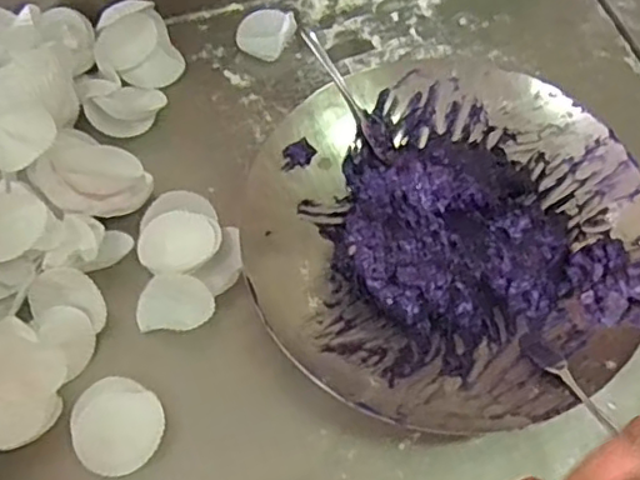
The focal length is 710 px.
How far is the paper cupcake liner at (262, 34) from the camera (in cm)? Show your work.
Edge pixels: (235, 34), (294, 34)
Actual size across the line of sight ≈ 5.7 cm
Apparent size = 294 − 235 = 59 px
Depth = focal length × actual size ÷ apparent size = 710 × 5.7 ÷ 59 = 68.6 cm
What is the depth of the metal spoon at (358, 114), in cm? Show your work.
Edge pixels: (298, 26), (391, 158)
Actual size across the line of sight ≈ 13.3 cm
Apparent size = √((391 − 298)² + (158 − 26)²) = 161 px
Depth = focal length × actual size ÷ apparent size = 710 × 13.3 ÷ 161 = 58.7 cm
